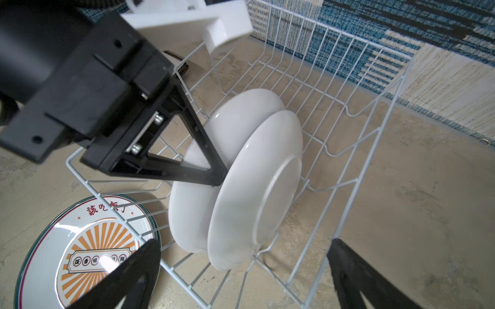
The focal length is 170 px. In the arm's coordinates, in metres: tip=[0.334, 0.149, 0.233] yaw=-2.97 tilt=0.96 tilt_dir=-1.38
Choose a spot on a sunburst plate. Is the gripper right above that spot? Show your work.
Sunburst plate: pixel (80, 254)
Going straight down, the gripper lands at: (245, 251)
Gap right in the image ≈ -0.272 m
Gap up in the image ≈ -0.004 m
Image right, in the arm's axes = (cos(yaw), sin(yaw)) = (cos(-2.97), sin(-2.97)) = (-0.985, -0.171)
Image up, in the arm's axes = (-sin(yaw), cos(yaw)) = (0.171, -0.985)
Move = gap right × image right + gap up × image up = -0.272 × (-0.985, -0.171) + (-0.004) × (0.171, -0.985) = (0.267, 0.050) m
New position = tip + move = (0.334, 0.149) + (0.267, 0.050) = (0.601, 0.199) m
Length of the move = √(0.267² + 0.050²) = 0.272 m
Lined up (within 0.02 m)? 0.272 ≥ 0.02, so no
